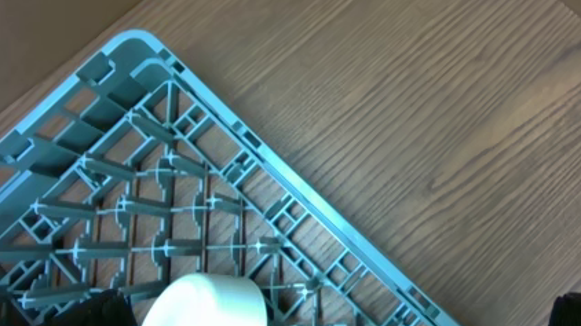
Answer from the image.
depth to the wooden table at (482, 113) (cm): 44.7
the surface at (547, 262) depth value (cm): 40.9
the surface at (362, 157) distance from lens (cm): 45.5
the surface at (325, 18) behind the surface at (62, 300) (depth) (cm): 6.6
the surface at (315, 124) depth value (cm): 46.9
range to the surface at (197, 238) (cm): 45.6
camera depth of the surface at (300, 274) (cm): 43.4
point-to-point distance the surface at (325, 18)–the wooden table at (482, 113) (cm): 20.0
